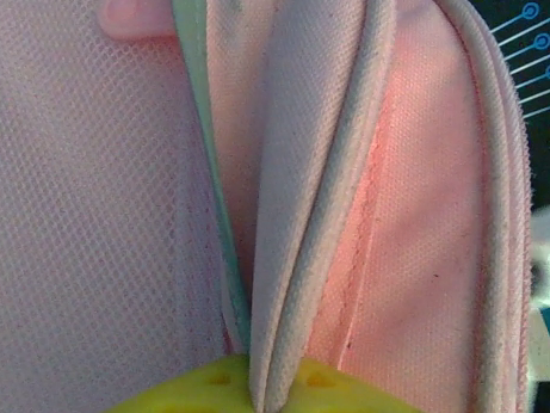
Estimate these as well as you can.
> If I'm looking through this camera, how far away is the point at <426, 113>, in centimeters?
10.4cm
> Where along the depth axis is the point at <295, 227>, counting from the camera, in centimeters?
8.0cm
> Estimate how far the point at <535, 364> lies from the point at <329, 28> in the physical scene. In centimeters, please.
59.7cm
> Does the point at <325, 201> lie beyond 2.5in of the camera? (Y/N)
Y
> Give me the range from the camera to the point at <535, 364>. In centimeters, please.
55.5cm
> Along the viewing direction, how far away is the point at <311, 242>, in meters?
0.079m
